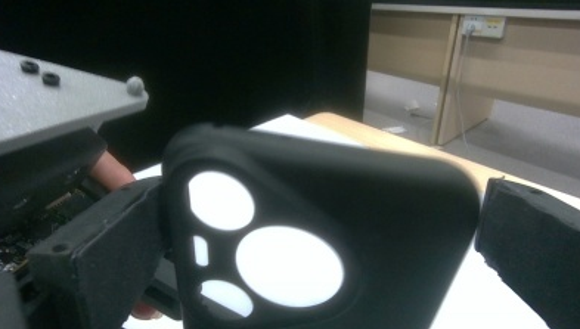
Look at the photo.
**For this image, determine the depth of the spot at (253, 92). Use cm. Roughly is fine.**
141

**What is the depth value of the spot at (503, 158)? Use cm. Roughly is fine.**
163

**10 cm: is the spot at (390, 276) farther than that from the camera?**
No

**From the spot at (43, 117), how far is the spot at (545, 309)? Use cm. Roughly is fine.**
13

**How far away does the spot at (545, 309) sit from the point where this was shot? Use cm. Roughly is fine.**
7

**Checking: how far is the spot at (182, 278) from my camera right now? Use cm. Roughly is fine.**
9

